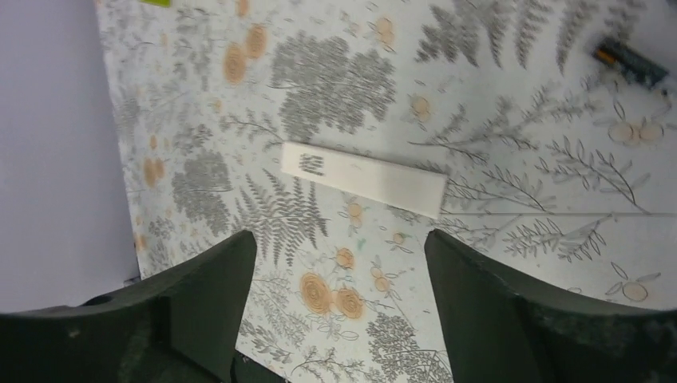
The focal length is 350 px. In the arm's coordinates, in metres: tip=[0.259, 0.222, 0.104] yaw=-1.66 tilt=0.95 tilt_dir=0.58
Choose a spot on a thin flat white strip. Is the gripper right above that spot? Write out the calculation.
Thin flat white strip: pixel (362, 177)
Spot straight below the gripper: (442, 202)
Offset right in the image ≈ -0.064 m
Offset up in the image ≈ 0.010 m
Image right, in the arm's axes = (cos(yaw), sin(yaw)) = (cos(-1.66), sin(-1.66)) = (-0.089, -0.996)
Image up, in the arm's axes = (-sin(yaw), cos(yaw)) = (0.996, -0.089)
Move = offset right · image right + offset up · image up = -0.064 · (-0.089, -0.996) + 0.010 · (0.996, -0.089) = (0.016, 0.063) m
New position = tip + move = (0.259, 0.222) + (0.016, 0.063) = (0.275, 0.285) m
Length of the move = √(0.016² + 0.063²) = 0.065 m
Lined up (within 0.02 m)? 0.065 ≥ 0.02, so no
